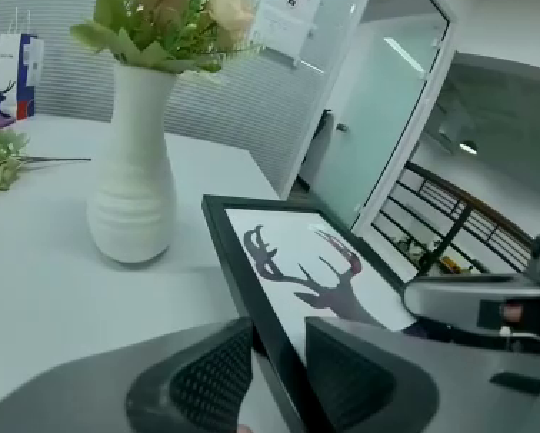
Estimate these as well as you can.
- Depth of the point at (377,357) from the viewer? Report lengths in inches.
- 2.5 inches
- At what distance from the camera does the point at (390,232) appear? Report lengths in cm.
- 206.4 centimetres
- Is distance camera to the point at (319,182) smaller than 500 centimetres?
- Yes
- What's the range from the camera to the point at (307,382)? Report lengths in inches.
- 3.9 inches
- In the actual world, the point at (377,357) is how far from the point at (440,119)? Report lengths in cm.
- 574.8 centimetres
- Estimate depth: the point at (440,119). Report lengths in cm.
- 378.1 centimetres
